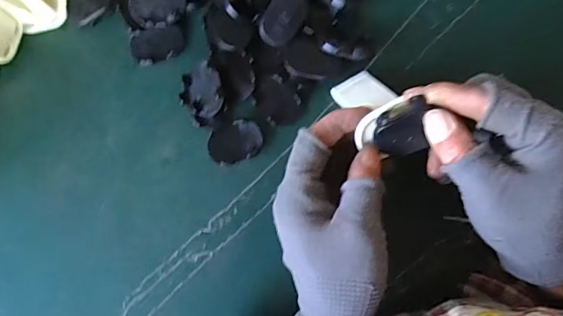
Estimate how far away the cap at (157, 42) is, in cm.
35.7
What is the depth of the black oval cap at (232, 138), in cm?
34.1
